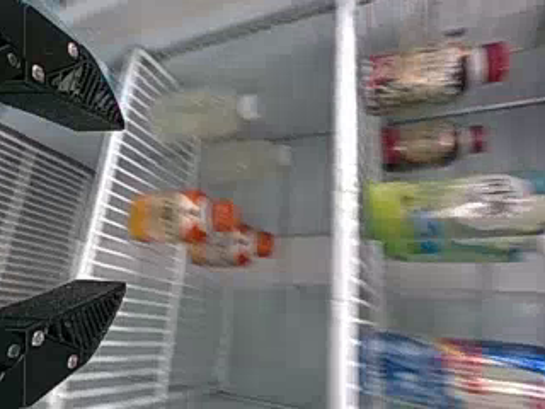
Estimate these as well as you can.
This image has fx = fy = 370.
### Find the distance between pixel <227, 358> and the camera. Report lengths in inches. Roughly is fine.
26 in

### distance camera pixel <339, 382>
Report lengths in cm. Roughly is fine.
26 cm

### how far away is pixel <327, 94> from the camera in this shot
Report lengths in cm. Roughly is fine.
58 cm

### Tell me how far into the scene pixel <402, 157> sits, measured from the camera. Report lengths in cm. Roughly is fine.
51 cm

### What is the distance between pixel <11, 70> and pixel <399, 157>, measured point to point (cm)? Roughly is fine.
47 cm

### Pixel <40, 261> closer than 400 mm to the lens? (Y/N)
N

